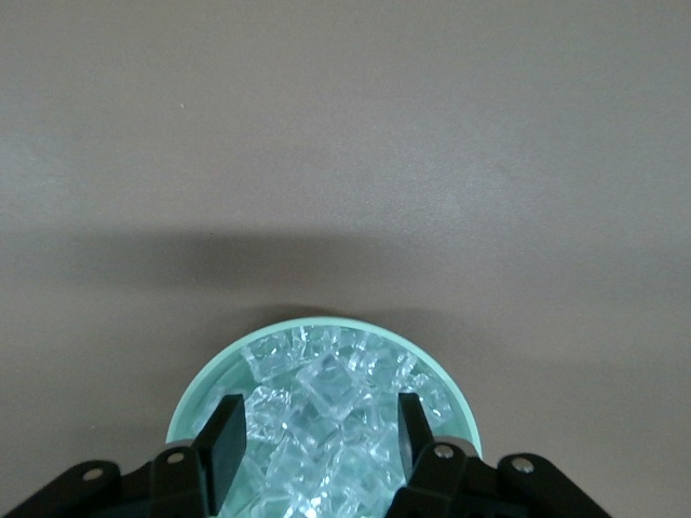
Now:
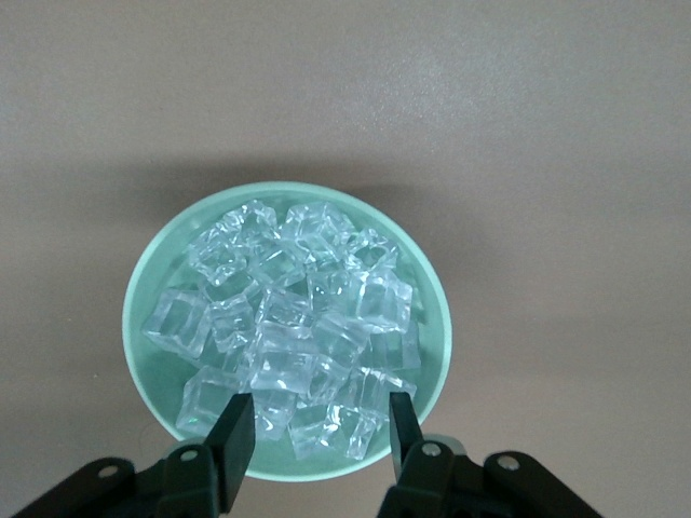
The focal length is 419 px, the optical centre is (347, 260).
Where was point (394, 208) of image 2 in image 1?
[418, 330]
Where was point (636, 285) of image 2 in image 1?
[643, 409]
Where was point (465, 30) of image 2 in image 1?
[485, 181]
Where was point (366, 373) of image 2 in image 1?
hidden
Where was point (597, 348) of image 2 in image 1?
[610, 470]
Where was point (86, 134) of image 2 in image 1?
[139, 250]
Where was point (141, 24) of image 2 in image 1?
[203, 161]
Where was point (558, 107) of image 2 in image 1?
[565, 247]
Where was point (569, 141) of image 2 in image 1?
[576, 277]
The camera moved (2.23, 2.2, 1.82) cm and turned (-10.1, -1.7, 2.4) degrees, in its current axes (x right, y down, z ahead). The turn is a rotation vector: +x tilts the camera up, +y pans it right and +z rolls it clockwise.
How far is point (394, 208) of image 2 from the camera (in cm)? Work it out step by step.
Match in image 1: (418, 330)
Lens distortion: small
With the camera's turn undone = (418, 330) rotated by (10.1, 1.7, -2.4) degrees = (431, 252)
Disparity in y = 252 − 208 = 44 px
Pixels from centre = 252 − 260 = -8 px
Depth = (focal length × move down − pixels from centre × move ahead) / disparity = (419 × 2.2 − (-8) × 1.82) / 44 = (921.8 − (-14.56)) / 44 = 936.36 / 44 = 21.3 cm
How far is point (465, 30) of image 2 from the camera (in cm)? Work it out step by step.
Match in image 1: (485, 181)
Lens distortion: small
With the camera's turn undone = (485, 181) rotated by (10.1, 1.7, -2.4) degrees = (501, 93)
Disparity in y = 93 − 30 = 63 px
Pixels from centre = 93 − 260 = -167 px
Depth = (focal length × move down − pixels from centre × move ahead) / disparity = (419 × 2.2 − (-167) × 1.82) / 63 = (921.8 − (-303.94)) / 63 = 1225.74 / 63 = 19.5 cm
